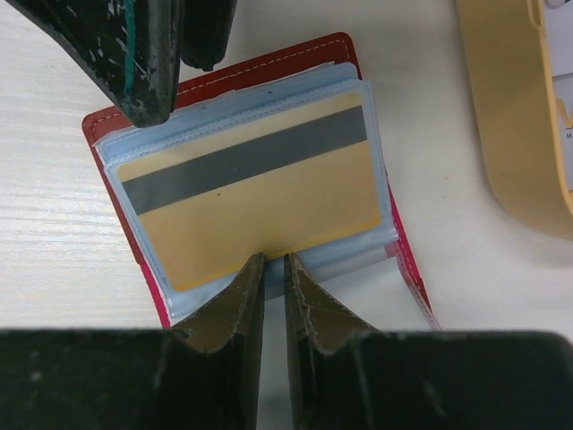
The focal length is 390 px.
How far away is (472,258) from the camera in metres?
0.169

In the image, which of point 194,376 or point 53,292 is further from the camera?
point 53,292

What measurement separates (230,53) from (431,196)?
3.89 inches

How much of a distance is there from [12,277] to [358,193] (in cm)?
13.5

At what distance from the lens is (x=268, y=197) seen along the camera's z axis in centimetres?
14.0

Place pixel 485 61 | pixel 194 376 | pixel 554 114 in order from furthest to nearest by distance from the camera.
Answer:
pixel 485 61
pixel 554 114
pixel 194 376

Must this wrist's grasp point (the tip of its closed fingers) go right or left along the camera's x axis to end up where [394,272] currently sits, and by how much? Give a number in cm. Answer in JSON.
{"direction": "right", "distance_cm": 4.8}

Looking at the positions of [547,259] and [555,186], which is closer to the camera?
[555,186]

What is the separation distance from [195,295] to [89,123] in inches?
2.93

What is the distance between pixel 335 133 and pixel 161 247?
74 mm

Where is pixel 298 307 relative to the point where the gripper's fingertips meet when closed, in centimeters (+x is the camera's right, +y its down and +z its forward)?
(0.8, 0.5, -5.8)

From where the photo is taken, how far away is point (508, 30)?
0.125m

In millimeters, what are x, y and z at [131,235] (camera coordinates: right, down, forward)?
(-59, 8, 146)

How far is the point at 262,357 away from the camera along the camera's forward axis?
154 millimetres

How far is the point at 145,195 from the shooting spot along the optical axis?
0.131 m

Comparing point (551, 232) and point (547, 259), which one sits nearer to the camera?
point (551, 232)

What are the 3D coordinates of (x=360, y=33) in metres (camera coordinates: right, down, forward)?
(0.028, -0.070, 0.149)

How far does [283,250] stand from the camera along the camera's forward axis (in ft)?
0.488

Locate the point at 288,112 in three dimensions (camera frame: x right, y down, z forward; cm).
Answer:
(0.1, -3.5, 13.1)

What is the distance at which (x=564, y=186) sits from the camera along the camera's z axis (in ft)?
0.399

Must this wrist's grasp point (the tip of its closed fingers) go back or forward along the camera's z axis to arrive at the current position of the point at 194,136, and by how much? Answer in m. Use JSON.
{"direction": "back", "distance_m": 0.020}

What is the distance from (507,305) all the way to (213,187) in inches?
5.53

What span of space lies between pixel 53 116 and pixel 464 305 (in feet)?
0.601

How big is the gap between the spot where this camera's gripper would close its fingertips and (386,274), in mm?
46

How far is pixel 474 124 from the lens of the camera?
6.34 inches

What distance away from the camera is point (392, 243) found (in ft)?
0.514

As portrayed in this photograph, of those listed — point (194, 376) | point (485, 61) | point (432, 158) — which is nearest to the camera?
point (194, 376)
